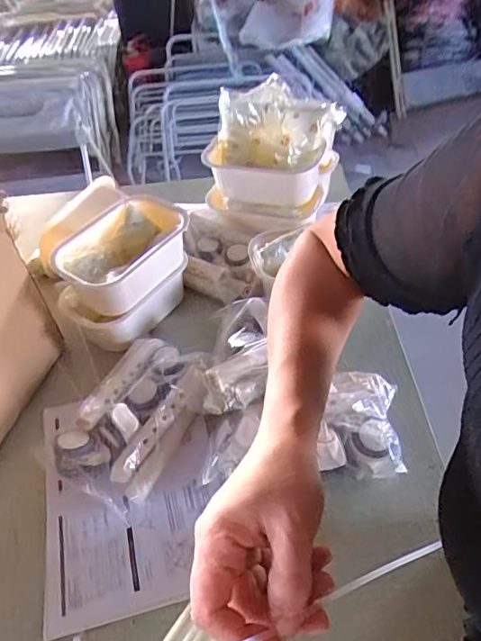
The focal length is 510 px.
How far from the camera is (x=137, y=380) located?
0.707m

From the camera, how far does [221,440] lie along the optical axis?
2.022 feet

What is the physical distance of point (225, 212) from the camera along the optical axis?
2.944 feet

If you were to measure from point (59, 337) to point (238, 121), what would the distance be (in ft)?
1.566

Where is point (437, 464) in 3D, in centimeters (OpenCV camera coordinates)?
(24.1, 17.7, 62.6)

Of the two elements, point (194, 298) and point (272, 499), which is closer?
point (272, 499)

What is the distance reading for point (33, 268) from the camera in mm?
918

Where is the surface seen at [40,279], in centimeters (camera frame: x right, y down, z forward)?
(-36.7, -7.5, 94.2)

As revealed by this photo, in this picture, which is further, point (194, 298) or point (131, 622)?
point (194, 298)

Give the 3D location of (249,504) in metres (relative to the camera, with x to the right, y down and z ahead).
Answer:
(0.005, 0.099, 0.274)

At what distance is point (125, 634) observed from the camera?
53.1 centimetres

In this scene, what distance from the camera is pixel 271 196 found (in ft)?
2.875

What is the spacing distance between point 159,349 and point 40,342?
0.575ft

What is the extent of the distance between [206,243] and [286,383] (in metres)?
0.604

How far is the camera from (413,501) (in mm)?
597

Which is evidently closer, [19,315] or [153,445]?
[153,445]

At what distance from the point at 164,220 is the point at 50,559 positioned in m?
0.503

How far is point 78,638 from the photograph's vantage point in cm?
52.8

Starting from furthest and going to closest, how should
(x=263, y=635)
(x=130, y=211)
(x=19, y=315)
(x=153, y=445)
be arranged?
(x=130, y=211) → (x=19, y=315) → (x=153, y=445) → (x=263, y=635)

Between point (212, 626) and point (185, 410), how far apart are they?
41.6 centimetres

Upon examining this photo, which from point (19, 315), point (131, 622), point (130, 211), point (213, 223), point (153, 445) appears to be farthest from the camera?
point (213, 223)

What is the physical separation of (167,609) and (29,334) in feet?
1.323

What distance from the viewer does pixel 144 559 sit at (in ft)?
1.891
